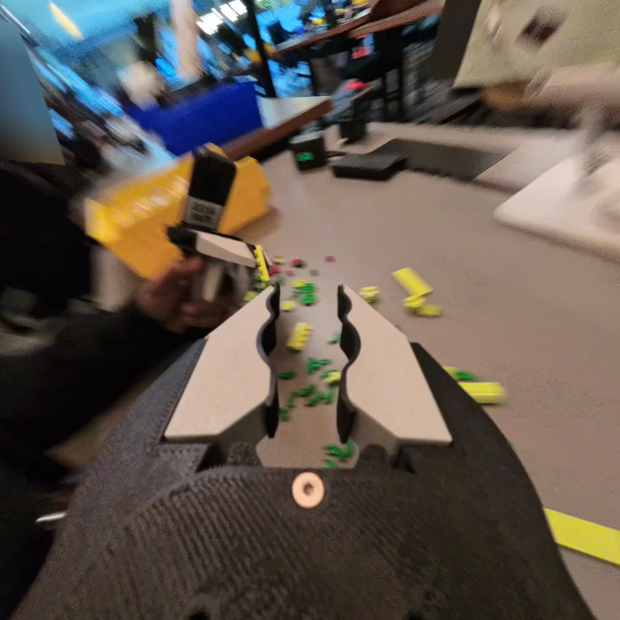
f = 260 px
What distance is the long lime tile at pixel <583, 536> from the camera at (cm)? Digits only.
15.0
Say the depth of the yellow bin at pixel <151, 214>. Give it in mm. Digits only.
409
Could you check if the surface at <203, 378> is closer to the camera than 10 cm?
Yes
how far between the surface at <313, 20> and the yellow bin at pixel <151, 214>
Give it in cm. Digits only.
301.3
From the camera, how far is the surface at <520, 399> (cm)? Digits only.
20.4
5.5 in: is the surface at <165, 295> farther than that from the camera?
Yes
